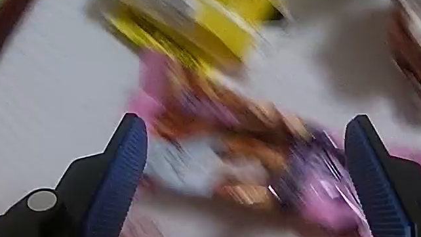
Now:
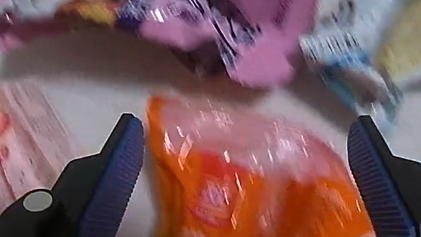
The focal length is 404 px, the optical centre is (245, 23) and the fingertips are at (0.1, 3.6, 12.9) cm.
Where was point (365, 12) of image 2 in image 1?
out of view
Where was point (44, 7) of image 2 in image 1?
[193, 182]
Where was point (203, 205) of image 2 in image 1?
out of view
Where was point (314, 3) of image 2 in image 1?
out of view
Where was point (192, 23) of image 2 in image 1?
[343, 206]
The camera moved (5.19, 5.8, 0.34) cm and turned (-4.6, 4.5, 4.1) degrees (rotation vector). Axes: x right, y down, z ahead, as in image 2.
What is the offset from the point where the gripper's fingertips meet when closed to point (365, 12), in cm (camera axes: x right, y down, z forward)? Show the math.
Same point in image 1: out of view, so can't triangulate
Depth ≈ 15.9 cm
Right of the camera ≈ 4.9 cm
Down from the camera ≈ -0.4 cm
From the fingertips = (right, down, depth) - fingertips = (4.9, -0.4, 15.9) - (0.1, 3.6, 12.9) = (4.8, -4.0, 3.0) cm
Would closing now pinch that exact spot? no
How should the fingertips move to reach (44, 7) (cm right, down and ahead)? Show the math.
Same point in image 1: (193, 182)
Lens distortion: too large to triangulate
Depth ≈ 14.8 cm
Right of the camera ≈ -8.0 cm
Down from the camera ≈ -0.6 cm
From the fingertips = (right, down, depth) - fingertips = (-8.0, -0.6, 14.8) - (0.1, 3.6, 12.9) = (-8.1, -4.2, 1.9) cm
Would closing now pinch that exact spot? no
